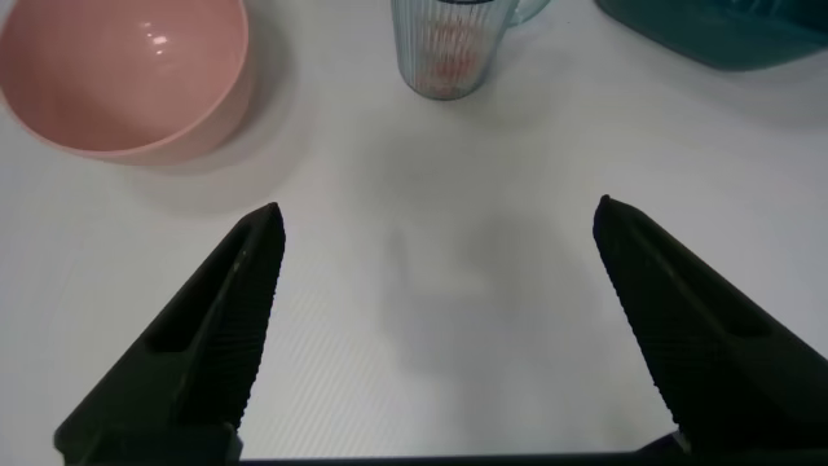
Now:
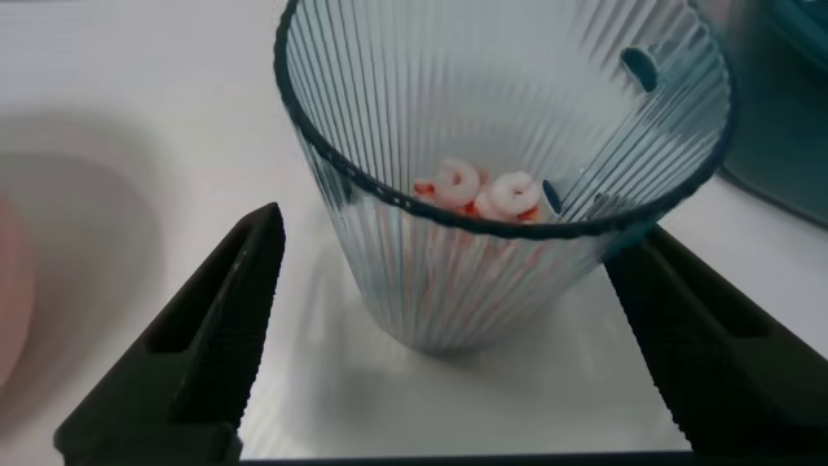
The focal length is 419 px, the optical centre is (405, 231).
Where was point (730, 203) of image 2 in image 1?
[610, 29]
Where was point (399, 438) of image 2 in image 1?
[420, 133]
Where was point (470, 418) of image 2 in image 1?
[453, 127]
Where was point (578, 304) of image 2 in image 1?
[512, 79]
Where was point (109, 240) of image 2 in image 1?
[265, 44]
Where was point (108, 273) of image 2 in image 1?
[269, 61]
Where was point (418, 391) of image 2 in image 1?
[429, 115]
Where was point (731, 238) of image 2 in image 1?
[604, 48]
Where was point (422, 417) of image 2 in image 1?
[431, 126]
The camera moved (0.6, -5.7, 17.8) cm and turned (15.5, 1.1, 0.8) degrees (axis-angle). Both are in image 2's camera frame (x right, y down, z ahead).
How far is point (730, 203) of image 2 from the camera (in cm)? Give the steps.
In image 1: (610, 29)
Lens distortion: small
Without the rotation = (610, 29) rotated by (-15.5, -1.1, -0.8) degrees = (581, 154)
Shift in x = 581 − 730 = -149 px
Pixels from centre = 581 − 405 = 176 px
Depth = (focal length × move right − pixels from centre × move ahead) / shift = (419 × 0.6 − 176 × 17.8) / (-149) = (251.4 − 3132.8) / (-149) = -2881.4 / (-149) = 19.3 cm
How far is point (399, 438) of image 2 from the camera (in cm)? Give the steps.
In image 1: (420, 133)
Lens distortion: small
Without the rotation = (420, 133) rotated by (-15.5, -1.1, -0.8) degrees = (411, 248)
Shift in y = 248 − 438 = -190 px
Pixels from centre = 248 − 231 = 17 px
Depth = (focal length × move down − pixels from centre × move ahead) / shift = (419 × (-5.7) − 17 × 17.8) / (-190) = (-2388.3 − 302.6) / (-190) = -2690.9 / (-190) = 14.2 cm
